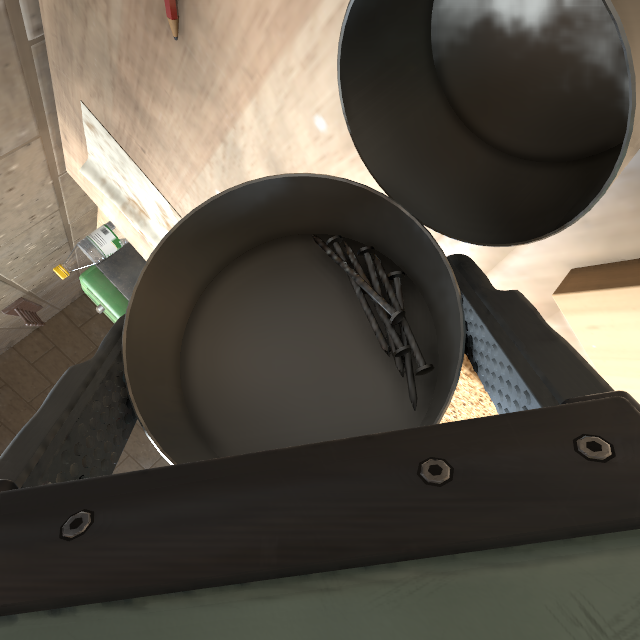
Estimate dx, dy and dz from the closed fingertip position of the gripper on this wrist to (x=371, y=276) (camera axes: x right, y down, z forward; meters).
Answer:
(0.028, -0.012, 0.008)

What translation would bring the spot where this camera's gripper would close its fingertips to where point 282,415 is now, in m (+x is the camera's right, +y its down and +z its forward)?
(-0.005, 0.039, 0.004)

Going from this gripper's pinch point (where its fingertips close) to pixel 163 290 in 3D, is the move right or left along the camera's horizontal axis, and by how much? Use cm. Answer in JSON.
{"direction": "left", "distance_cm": 4.5}

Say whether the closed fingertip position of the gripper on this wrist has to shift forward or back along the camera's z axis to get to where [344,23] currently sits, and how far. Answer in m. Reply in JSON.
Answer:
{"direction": "back", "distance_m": 0.023}

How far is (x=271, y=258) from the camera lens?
0.573 feet

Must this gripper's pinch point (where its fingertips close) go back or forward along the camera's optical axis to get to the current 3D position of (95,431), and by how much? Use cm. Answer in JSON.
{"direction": "back", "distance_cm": 4.3}

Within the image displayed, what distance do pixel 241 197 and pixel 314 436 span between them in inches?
3.39

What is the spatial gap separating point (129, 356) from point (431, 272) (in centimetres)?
9.8

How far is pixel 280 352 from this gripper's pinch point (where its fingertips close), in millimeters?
20

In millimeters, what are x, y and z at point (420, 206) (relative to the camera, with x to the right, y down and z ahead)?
(39, -44, 168)

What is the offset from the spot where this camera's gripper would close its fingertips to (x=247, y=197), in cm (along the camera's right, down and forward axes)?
(-1.6, -3.7, -0.6)

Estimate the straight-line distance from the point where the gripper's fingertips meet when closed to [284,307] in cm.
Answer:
1.6

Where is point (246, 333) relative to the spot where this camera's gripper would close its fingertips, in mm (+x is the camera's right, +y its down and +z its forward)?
(-20, 9, 14)

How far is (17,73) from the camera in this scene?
0.480 meters

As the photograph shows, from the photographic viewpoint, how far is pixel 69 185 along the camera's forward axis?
943 mm

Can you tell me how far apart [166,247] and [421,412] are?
102 mm

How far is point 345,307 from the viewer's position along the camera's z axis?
0.165 metres

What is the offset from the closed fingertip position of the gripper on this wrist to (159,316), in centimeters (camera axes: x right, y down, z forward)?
(-4.7, 0.3, -0.3)

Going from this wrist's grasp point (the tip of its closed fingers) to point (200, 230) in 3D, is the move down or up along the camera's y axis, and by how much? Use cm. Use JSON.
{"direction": "up", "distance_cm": 2.6}

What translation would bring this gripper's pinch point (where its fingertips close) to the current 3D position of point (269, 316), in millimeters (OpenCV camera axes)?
(-11, 3, 15)
